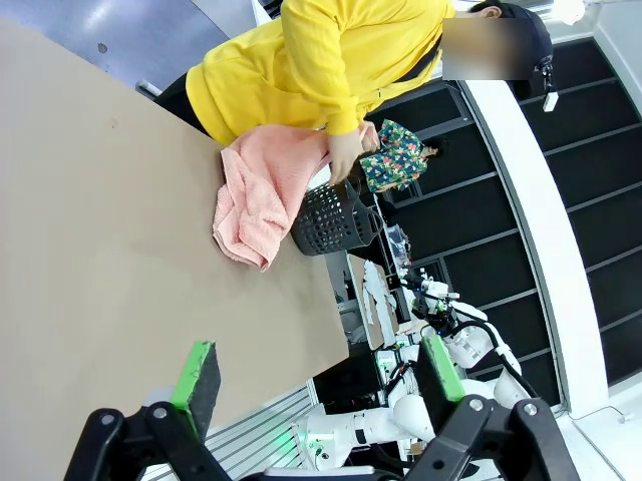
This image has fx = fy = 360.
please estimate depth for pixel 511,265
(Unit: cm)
421.3 centimetres

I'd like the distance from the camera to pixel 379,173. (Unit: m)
3.233 metres

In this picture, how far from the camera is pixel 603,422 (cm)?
291.2 centimetres

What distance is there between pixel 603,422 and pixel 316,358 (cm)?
416.6 centimetres

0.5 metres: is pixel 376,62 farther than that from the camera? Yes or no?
yes

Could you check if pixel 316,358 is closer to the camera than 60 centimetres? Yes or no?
no

